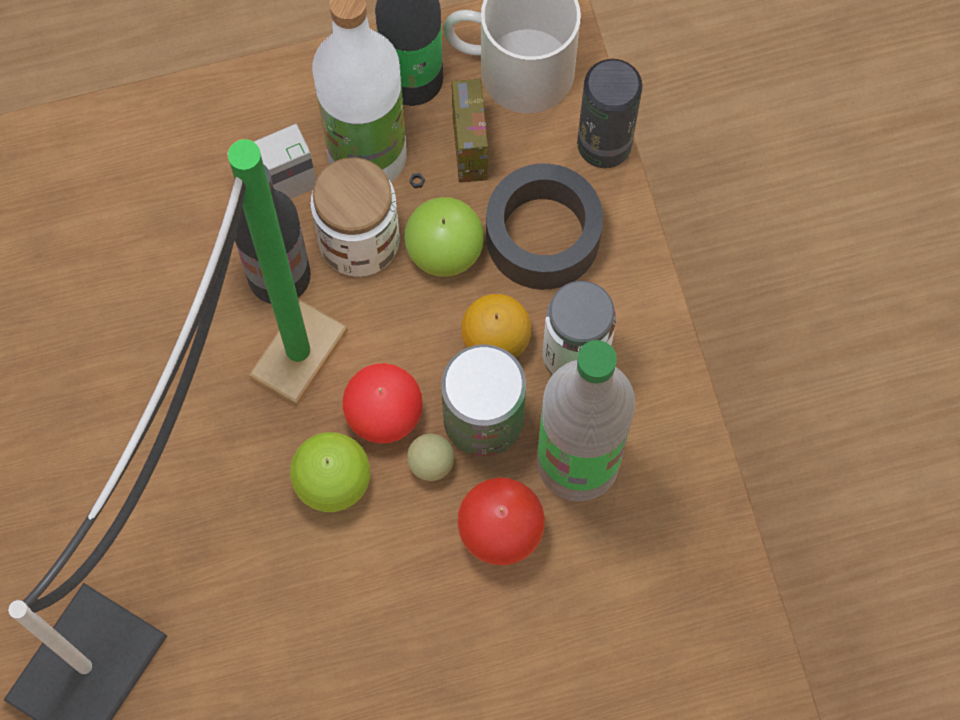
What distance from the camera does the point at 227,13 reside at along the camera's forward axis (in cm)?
292.4

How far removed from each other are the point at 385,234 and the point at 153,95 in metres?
0.303

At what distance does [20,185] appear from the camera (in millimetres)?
1881

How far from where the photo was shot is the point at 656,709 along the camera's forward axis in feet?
5.661

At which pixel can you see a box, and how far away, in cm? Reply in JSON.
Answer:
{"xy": [470, 130], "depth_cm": 181.3}

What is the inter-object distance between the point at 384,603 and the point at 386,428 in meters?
0.157

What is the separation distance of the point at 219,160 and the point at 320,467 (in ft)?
1.142

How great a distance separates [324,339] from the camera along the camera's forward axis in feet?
5.960

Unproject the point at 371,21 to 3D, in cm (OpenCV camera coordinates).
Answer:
(-16.2, -50.4, 292.0)

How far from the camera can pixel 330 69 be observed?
168.3 cm

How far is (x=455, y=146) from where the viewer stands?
74.32 inches

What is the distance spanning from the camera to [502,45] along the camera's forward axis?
192.3 centimetres

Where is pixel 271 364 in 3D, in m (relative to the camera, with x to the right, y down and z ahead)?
(-0.192, 0.004, 1.809)

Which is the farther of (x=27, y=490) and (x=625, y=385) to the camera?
(x=27, y=490)

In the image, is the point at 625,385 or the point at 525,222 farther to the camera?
the point at 525,222

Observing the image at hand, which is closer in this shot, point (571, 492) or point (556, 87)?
point (571, 492)

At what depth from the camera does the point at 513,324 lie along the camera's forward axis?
69.98 inches

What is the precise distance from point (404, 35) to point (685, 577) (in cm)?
55.1

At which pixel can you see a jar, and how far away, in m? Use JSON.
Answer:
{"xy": [355, 216], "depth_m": 1.746}
